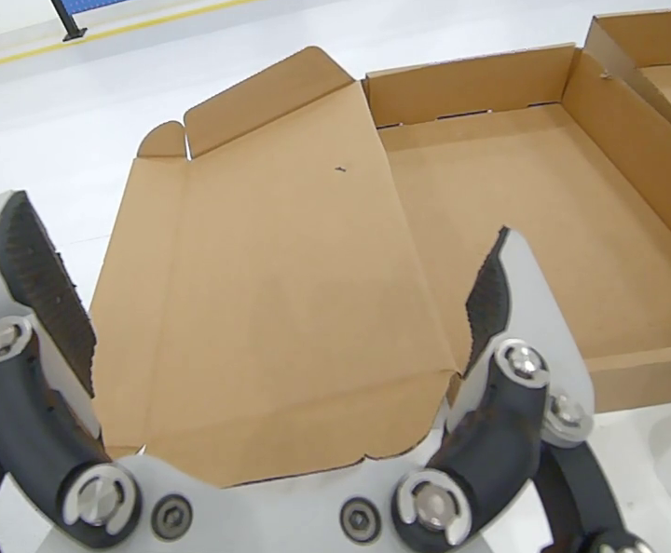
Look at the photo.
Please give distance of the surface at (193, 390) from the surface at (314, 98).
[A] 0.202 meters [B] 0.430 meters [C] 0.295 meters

C

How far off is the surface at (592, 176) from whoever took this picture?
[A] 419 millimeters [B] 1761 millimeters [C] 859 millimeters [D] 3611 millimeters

A

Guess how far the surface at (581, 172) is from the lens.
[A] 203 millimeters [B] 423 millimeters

B

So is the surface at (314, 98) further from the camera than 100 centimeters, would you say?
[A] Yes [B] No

B

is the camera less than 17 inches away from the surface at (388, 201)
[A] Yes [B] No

A

